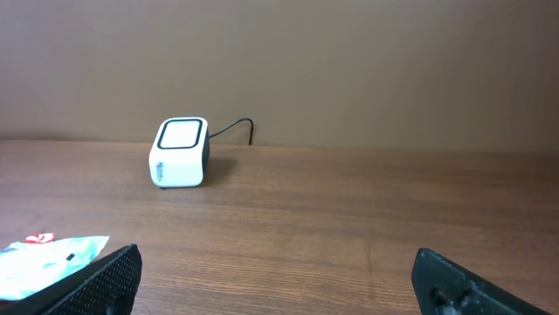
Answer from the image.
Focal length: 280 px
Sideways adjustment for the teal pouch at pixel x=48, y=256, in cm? Something like 24 cm to the left.
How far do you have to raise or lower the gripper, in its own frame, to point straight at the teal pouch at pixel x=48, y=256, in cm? Move the gripper 15 cm down.
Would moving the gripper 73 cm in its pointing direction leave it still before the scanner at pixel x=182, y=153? No.
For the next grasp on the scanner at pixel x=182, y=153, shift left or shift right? For the scanner at pixel x=182, y=153, it's left.
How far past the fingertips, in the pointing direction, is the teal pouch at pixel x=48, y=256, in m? That'd be 0.15 m.
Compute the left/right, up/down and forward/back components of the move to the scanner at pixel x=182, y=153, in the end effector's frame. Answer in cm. Move 16 cm to the left, 12 cm down and 36 cm forward.
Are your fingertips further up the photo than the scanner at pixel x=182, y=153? No.
